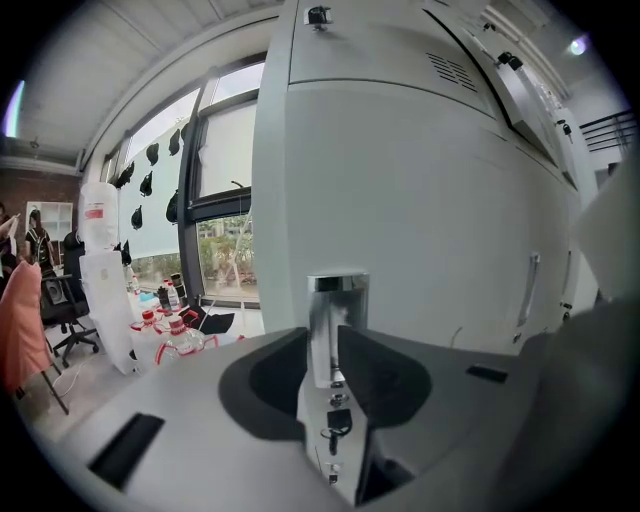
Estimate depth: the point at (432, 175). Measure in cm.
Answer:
10.6 centimetres
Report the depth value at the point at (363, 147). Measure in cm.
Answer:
10.6 centimetres
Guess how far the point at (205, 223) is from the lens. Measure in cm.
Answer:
90.9 centimetres
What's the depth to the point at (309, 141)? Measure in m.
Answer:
0.107 metres
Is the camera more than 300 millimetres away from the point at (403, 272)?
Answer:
No
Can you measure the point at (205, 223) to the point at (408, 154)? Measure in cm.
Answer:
122.0 centimetres
